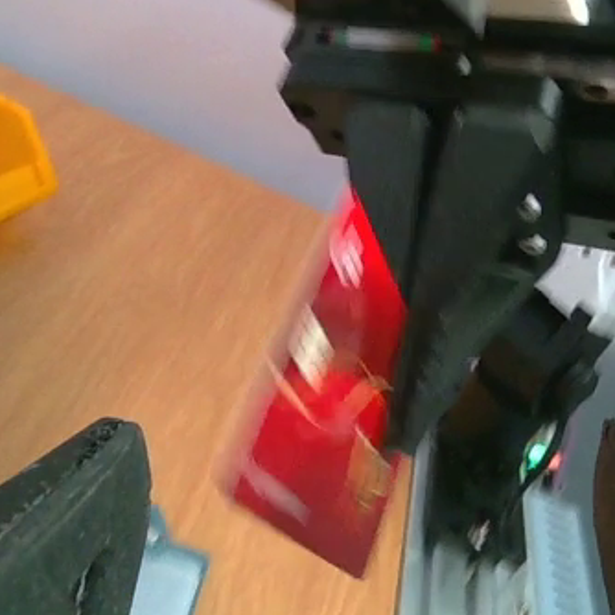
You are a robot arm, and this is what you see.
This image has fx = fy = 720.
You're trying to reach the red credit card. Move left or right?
left
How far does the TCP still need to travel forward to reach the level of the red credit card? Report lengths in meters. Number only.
0.025
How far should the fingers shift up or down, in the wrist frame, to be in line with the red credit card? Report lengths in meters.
0.028 down
